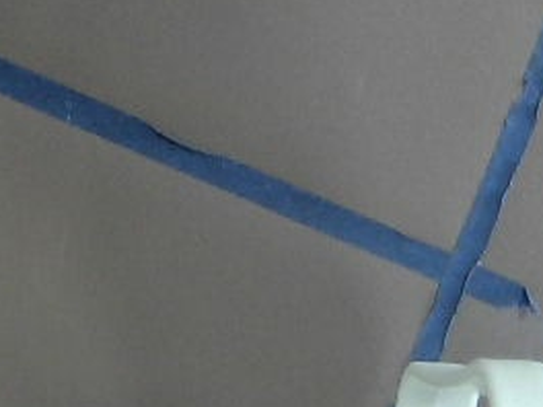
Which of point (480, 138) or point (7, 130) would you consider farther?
point (480, 138)

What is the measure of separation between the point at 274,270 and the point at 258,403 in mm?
43

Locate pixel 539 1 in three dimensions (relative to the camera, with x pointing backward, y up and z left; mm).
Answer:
(-318, 64, -86)

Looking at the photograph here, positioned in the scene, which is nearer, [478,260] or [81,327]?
[81,327]

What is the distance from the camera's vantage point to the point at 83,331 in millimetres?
293

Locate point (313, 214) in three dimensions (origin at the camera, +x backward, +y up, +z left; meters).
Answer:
(-0.306, -0.004, -0.013)

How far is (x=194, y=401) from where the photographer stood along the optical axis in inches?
11.80

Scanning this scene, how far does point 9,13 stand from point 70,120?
36 mm

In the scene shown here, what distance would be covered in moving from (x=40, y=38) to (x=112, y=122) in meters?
0.033

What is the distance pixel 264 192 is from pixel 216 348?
5.2 centimetres

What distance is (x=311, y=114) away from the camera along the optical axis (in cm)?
30.5

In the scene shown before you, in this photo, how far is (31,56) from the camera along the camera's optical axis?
28.9 centimetres

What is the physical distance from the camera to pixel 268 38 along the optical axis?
0.302 metres

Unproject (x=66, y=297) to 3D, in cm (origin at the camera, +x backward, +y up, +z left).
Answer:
(-29.2, -2.9, 6.3)

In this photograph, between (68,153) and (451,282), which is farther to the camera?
(451,282)

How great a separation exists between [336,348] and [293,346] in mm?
14

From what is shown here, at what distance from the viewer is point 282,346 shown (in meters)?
0.305

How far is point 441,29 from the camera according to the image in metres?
0.312

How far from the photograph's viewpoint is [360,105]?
12.13 inches

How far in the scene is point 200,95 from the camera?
0.299m

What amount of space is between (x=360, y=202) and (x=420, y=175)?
0.84 inches
